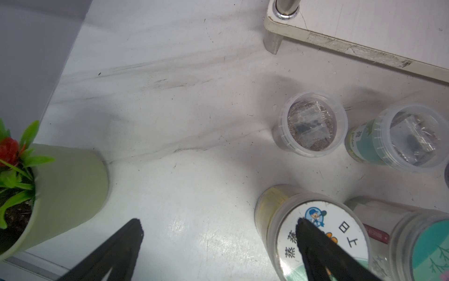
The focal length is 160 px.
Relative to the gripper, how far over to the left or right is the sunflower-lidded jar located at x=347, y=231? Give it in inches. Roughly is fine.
right: 4
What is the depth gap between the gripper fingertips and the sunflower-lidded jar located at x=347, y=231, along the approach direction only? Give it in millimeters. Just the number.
24
